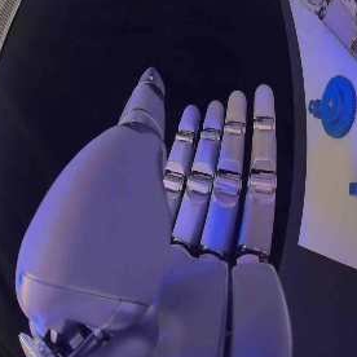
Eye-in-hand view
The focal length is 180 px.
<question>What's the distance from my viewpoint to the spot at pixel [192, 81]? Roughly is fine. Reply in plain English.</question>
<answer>The camera sees the spot at pixel [192, 81] at a depth of 57 cm.</answer>
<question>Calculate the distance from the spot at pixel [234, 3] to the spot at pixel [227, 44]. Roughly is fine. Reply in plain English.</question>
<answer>The spot at pixel [227, 44] lies at a distance from the spot at pixel [234, 3] of about 20 cm.</answer>
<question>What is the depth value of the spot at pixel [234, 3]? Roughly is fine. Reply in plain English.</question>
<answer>The depth of the spot at pixel [234, 3] is 58 cm.</answer>
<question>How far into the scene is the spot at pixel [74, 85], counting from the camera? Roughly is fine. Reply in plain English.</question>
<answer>Along the camera's viewing axis, the spot at pixel [74, 85] is 59 cm out.</answer>
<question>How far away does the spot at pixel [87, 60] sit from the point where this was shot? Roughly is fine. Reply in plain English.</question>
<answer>From the viewpoint of this photo, the spot at pixel [87, 60] is 59 cm away.</answer>
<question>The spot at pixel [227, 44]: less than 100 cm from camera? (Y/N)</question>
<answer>Y.</answer>
